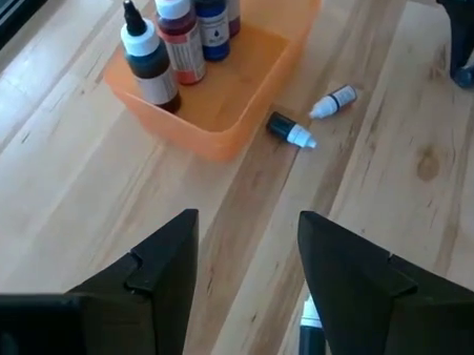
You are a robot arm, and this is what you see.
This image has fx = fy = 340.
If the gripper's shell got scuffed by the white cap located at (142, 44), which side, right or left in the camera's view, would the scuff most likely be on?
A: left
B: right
A
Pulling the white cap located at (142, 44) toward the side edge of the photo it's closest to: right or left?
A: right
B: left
B
